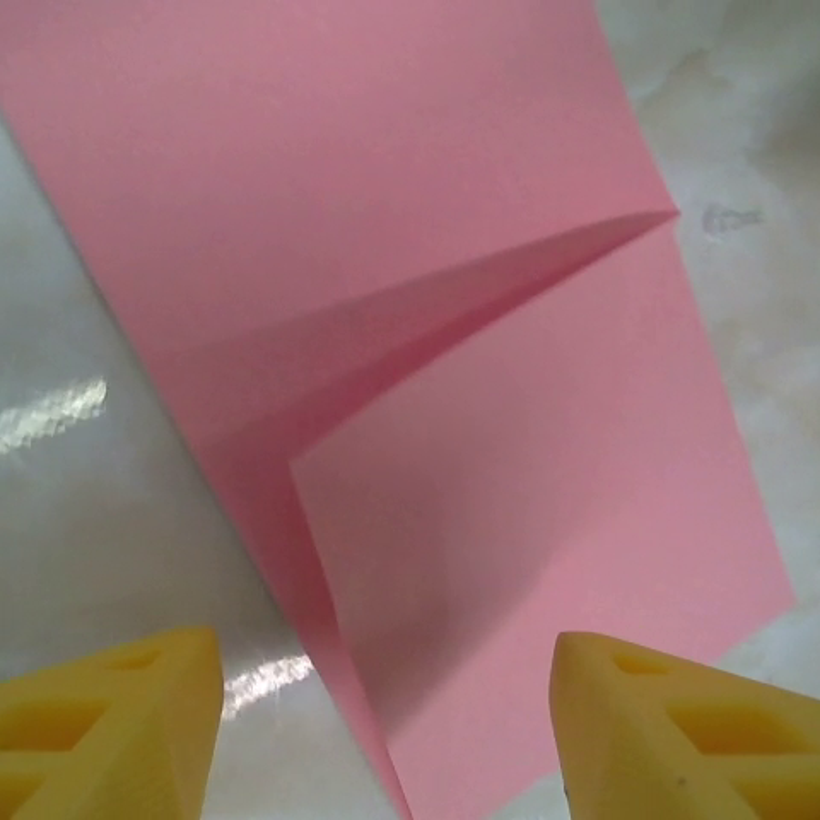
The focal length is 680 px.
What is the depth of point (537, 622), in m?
0.128
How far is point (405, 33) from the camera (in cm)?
10.7
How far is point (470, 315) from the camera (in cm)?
11.6
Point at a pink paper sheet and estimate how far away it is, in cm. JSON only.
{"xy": [333, 209], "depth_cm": 10.8}
